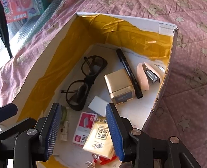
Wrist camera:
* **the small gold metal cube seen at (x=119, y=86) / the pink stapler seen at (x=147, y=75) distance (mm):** 71
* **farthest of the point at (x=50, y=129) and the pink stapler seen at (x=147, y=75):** pink stapler seen at (x=147, y=75)
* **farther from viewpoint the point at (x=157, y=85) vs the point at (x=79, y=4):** point at (x=79, y=4)
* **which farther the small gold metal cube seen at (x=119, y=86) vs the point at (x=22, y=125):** small gold metal cube seen at (x=119, y=86)
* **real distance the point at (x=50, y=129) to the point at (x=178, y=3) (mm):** 491
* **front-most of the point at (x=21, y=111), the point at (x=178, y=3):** point at (x=21, y=111)
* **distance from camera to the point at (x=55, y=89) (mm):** 307
